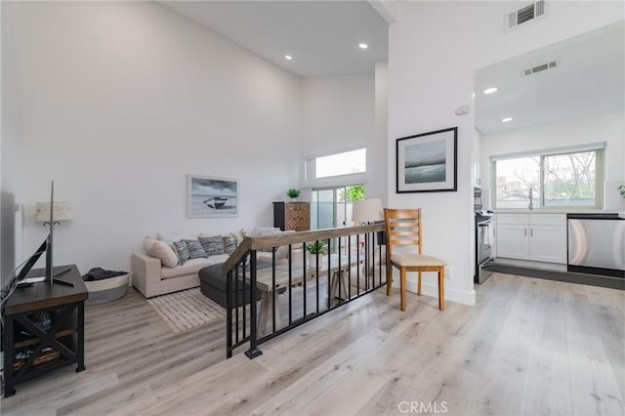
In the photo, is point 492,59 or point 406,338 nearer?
point 406,338

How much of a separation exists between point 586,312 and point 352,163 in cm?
480

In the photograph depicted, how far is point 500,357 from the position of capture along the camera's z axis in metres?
1.76

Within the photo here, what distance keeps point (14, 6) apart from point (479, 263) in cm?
689

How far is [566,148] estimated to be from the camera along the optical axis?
457cm

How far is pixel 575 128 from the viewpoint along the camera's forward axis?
4.40 meters

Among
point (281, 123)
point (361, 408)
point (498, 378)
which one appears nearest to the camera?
point (361, 408)

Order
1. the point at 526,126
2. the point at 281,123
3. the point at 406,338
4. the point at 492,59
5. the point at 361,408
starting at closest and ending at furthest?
the point at 361,408
the point at 406,338
the point at 492,59
the point at 526,126
the point at 281,123

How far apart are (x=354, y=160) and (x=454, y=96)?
11.9 feet

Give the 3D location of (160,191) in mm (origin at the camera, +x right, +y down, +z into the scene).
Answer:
(-2878, -305, 4805)

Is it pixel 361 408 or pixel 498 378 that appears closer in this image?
pixel 361 408

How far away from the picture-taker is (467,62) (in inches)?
108

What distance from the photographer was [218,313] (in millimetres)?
2980

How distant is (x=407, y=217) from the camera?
9.68 ft

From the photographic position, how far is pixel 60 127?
3.85 meters

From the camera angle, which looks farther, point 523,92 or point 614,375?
point 523,92

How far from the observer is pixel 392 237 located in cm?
314

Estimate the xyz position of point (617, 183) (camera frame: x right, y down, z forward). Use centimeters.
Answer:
(492, -40, 409)

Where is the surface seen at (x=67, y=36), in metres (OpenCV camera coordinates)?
(-3.74, -2.62, 3.88)

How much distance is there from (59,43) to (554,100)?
24.4 feet

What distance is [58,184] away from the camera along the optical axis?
3834mm

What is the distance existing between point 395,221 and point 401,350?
5.35 ft

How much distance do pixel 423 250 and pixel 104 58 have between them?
5.77 meters
